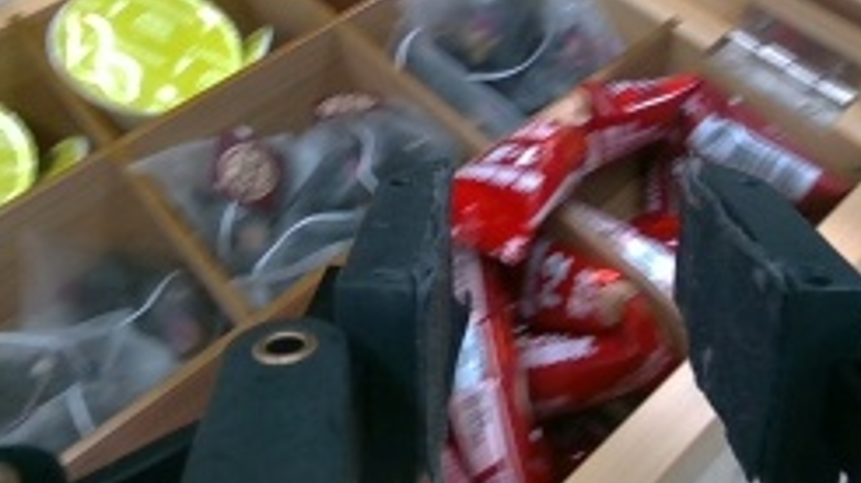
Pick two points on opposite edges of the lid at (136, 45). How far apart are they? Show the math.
Physical size ≈ 5.3 cm
Endpoints: (69, 79), (216, 5)
Apparent size = sqrt((216 - 69)^2 + (79 - 5)^2) = 165 px
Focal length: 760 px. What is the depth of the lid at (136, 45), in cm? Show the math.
Distance from the camera = focal length * physical size / apparent size = 760 * 5.3 / 165 = 24.4 cm
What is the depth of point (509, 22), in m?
0.231
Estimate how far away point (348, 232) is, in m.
0.195
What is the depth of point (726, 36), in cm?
21.3
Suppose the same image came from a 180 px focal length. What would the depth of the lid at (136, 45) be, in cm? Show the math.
Distance from the camera = focal length * physical size / apparent size = 180 * 5.3 / 165 = 5.8 cm
